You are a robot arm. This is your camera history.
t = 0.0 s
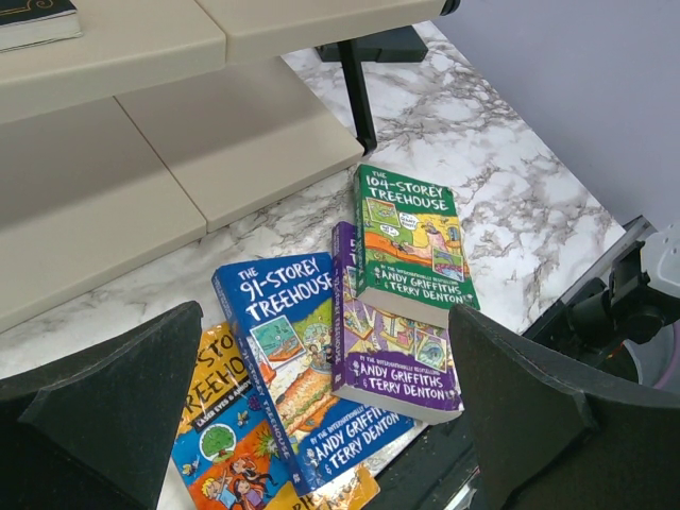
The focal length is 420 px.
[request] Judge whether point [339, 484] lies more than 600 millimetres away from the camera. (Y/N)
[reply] N
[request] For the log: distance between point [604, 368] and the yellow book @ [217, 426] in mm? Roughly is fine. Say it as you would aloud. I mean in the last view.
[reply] Four hundred ninety-two millimetres
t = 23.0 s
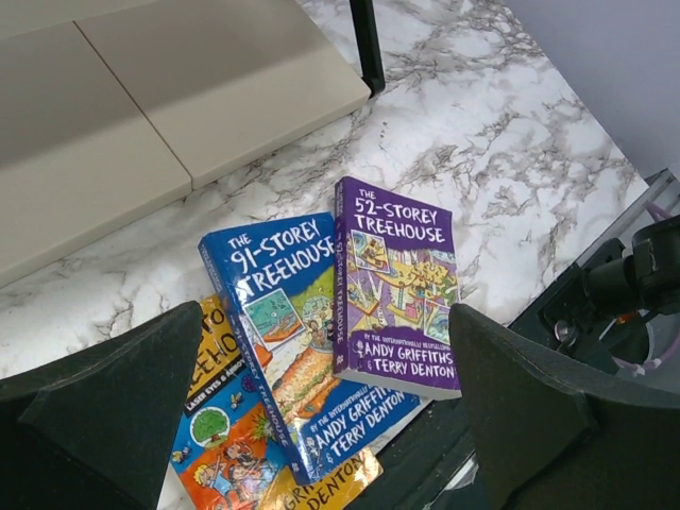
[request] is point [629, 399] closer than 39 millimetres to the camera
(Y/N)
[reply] N
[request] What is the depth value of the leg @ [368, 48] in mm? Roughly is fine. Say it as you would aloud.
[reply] Four hundred seventy millimetres
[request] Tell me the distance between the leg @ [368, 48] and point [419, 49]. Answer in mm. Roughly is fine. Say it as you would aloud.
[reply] One hundred thirty-four millimetres
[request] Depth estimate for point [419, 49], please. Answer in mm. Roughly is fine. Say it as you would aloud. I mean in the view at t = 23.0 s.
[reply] Five hundred sixty-nine millimetres
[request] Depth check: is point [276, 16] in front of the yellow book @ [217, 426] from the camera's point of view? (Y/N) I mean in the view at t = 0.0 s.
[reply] Y
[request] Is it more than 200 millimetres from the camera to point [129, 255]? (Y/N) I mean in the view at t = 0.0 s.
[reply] Y
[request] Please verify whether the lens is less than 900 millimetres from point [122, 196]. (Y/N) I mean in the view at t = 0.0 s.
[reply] Y
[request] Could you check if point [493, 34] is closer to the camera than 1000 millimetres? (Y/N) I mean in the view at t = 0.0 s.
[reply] Y
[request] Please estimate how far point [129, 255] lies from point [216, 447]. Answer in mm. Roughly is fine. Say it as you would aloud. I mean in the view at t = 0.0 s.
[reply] One hundred eighty-five millimetres
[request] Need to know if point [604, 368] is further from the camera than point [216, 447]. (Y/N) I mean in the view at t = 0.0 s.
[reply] Y
